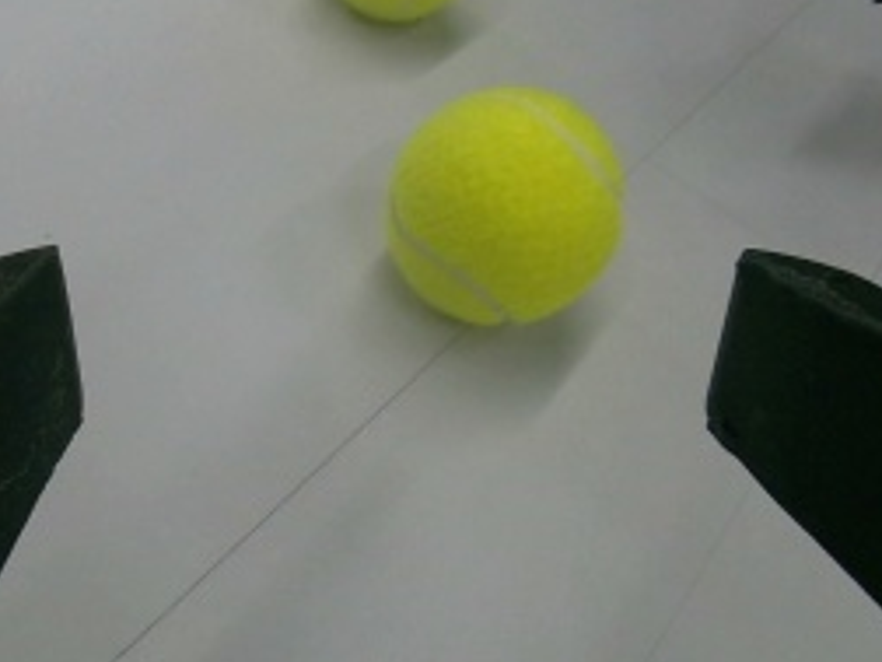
The breadth of the tennis ball @ x=509, y=183 is about 2.4 inches.
